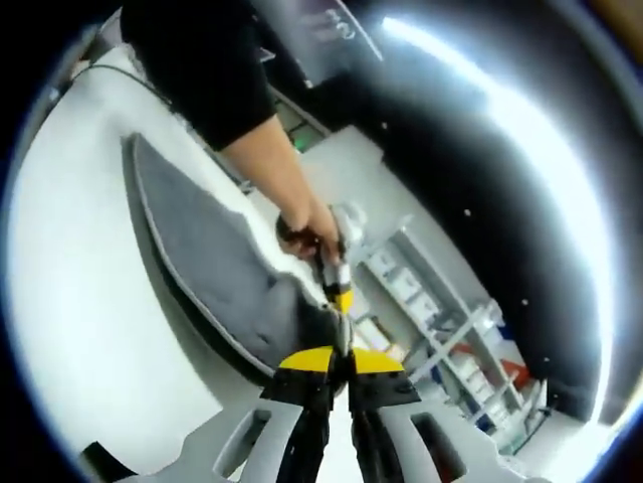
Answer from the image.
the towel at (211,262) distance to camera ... 0.2 m
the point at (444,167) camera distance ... 2.3 m
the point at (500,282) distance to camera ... 2.5 m
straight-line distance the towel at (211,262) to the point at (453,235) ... 3.4 m
